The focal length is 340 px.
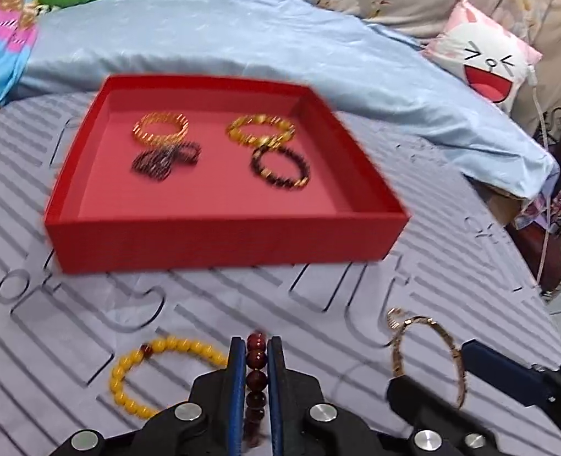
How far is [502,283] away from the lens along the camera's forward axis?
28.9cm

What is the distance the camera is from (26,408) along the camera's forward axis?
0.410ft

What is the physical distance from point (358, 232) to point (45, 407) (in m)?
0.224

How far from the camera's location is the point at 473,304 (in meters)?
0.259

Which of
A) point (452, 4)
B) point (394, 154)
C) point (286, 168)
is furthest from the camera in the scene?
point (452, 4)

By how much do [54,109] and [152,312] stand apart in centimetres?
32.1

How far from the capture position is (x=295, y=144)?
36.8 cm

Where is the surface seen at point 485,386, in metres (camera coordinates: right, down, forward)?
(0.159, 0.115, 0.202)

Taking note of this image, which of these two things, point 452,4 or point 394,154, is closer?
point 394,154

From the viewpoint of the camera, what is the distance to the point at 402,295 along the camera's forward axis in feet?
0.812

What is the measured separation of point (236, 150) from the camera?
0.333 meters

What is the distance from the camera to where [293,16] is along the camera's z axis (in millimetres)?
901

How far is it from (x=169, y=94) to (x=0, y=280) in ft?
0.877

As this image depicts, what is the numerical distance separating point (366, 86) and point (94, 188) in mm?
453

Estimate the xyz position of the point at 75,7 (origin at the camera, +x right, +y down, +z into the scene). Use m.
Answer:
(-0.557, -0.645, 0.676)

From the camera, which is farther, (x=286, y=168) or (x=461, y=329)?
(x=286, y=168)

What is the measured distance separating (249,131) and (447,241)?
239 mm

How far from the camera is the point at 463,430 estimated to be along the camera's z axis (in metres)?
0.092

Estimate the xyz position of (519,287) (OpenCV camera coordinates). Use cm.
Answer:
(25.9, 5.6, 29.4)

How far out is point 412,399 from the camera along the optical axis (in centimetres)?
11.6

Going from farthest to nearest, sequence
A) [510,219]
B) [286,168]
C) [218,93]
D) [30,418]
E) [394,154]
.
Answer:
[510,219], [394,154], [218,93], [286,168], [30,418]

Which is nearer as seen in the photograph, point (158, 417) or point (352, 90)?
point (158, 417)

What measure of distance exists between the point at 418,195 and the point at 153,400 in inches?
12.95
